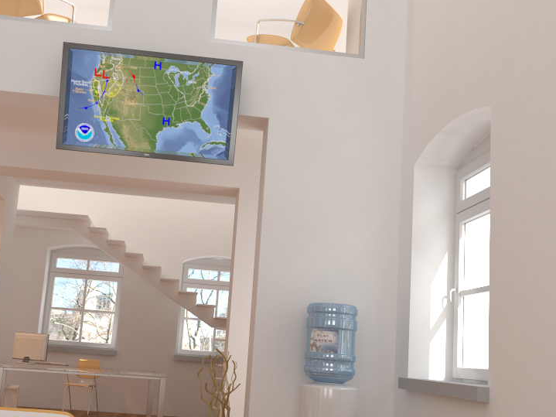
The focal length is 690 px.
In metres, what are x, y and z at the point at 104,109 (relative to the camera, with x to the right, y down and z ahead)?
(-1.35, -0.77, 5.29)

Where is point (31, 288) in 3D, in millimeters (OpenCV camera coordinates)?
(-4118, 1327, 11184)

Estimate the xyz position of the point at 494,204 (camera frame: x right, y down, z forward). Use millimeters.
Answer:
(1221, -19, 3964)

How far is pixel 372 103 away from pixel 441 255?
1408 millimetres

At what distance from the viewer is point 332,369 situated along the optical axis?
191 inches

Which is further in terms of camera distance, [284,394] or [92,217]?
[92,217]

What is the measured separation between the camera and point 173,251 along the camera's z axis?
11668mm

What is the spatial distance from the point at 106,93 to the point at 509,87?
295 centimetres

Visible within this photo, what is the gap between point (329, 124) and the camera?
5.70 m

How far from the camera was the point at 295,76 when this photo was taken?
5.74 m

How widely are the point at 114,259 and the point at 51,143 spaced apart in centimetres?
436

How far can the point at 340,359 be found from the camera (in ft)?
16.0

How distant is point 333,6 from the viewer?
234 inches

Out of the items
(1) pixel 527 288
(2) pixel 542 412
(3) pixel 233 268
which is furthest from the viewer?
(3) pixel 233 268

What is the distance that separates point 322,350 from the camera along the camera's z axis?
16.1ft

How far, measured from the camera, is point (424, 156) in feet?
17.4

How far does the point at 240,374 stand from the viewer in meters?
7.57

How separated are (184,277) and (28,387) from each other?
3146 millimetres

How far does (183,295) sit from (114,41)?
5988mm

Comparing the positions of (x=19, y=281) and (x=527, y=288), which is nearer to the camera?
(x=527, y=288)

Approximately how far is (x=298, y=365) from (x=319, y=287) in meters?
0.63

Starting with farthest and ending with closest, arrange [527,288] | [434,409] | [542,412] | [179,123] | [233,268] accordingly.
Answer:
1. [233,268]
2. [179,123]
3. [434,409]
4. [527,288]
5. [542,412]

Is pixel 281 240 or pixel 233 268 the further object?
pixel 233 268
